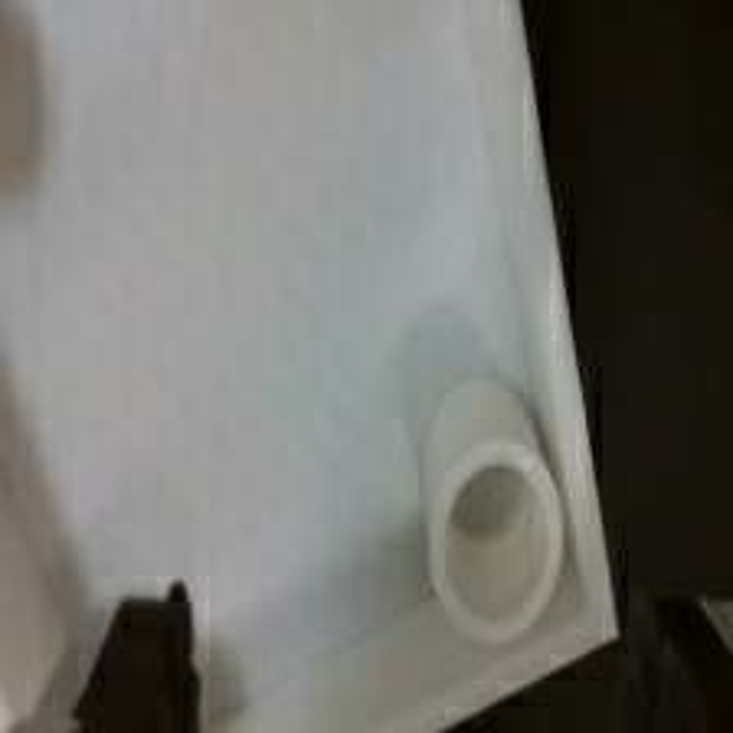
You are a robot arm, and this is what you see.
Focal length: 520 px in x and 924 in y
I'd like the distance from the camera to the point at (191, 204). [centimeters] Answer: Depth: 13.8 cm.
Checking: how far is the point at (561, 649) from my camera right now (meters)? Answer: 0.131 m from the camera.
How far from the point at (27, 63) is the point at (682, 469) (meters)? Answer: 0.194 m
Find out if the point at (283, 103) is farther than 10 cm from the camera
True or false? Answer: True
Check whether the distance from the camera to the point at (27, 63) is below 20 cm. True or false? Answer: True
